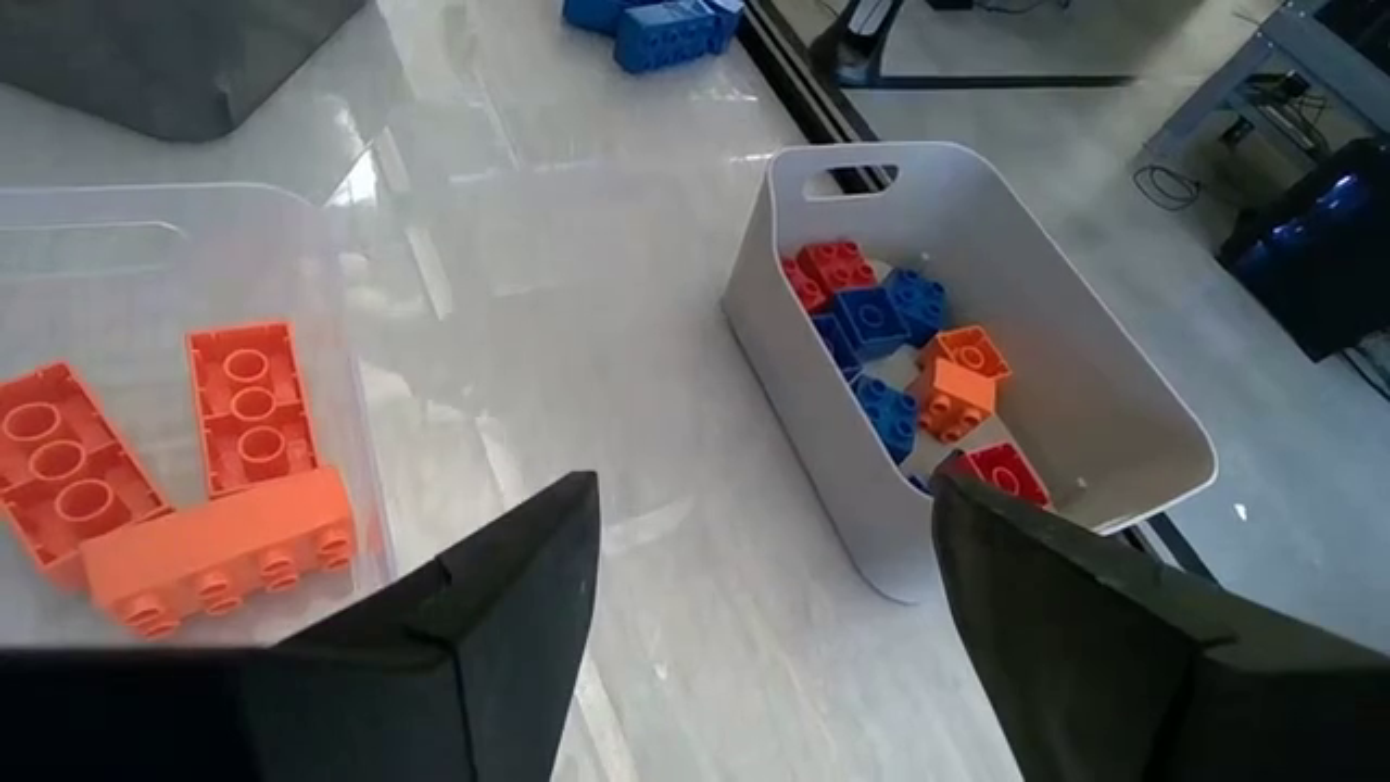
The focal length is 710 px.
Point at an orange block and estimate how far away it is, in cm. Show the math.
Pixel: (248, 389)
Edge pixels: (198, 416), (305, 400)
Apparent size = √((305 - 198)² + (416 - 400)²) = 108 px
Actual size ≈ 3.2 cm
Distance = focal length · actual size / apparent size = 710 · 3.2 / 108 = 21.0 cm
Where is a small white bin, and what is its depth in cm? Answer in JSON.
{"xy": [1108, 433], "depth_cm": 32.1}
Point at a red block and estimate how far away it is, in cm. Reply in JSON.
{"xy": [832, 261], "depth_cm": 36.3}
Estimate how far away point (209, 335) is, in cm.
23.4
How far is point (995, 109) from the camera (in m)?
2.38
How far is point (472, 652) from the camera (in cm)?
6.1
